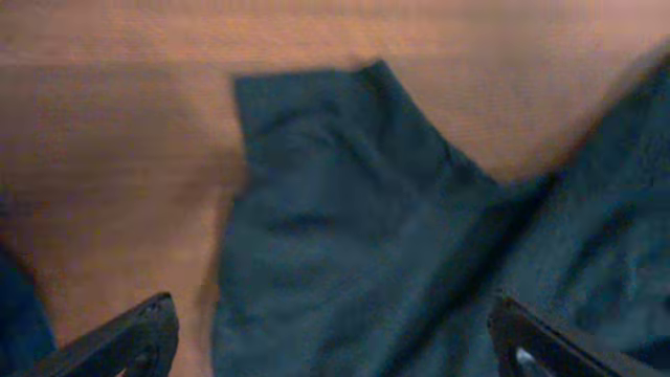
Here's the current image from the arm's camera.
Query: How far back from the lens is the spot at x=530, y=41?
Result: ~26.6 centimeters
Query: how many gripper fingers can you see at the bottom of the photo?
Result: two fingers
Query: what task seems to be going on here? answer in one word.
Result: folding
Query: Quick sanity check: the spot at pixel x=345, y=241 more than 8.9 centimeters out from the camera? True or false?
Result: True
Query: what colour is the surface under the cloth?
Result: it's a brown, wood-like colour.
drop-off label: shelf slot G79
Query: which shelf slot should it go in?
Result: it should go in shelf slot G79.
